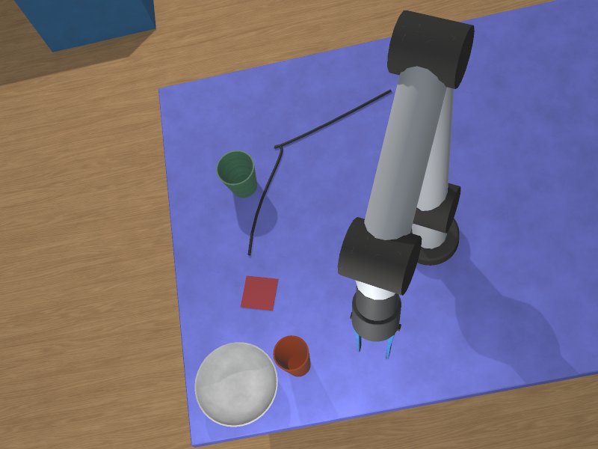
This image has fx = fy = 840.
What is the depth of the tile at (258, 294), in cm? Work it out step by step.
Actual size: about 7.0 cm
Opposite edges: (257, 309), (261, 277)
Size in pixels = sqrt((261 - 257)^2 + (309 - 277)^2) = 32 px
Distance from the camera = focal length * actual size / size in pixels = 840 * 7.0 / 32 = 183.8 cm
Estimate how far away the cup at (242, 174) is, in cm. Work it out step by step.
Actual size: about 10.2 cm
Opposite edges: (223, 155), (256, 188)
Size in pixels = sqrt((256 - 223)^2 + (188 - 155)^2) = 47 px
Distance from the camera = focal length * actual size / size in pixels = 840 * 10.2 / 47 = 182.3 cm
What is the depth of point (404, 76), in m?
1.21
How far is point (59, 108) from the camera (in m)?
2.94
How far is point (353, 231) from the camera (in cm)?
124.4
